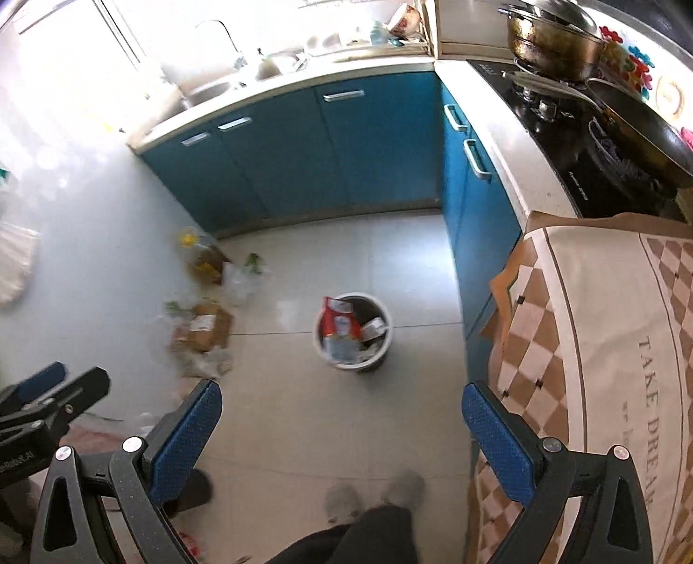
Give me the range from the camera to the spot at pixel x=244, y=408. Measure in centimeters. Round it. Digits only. 107
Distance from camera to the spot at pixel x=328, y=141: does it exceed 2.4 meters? no
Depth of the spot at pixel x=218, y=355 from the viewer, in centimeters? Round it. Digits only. 115
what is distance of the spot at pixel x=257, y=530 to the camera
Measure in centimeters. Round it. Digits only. 80
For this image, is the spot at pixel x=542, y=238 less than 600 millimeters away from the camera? yes
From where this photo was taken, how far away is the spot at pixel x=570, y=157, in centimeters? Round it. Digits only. 40
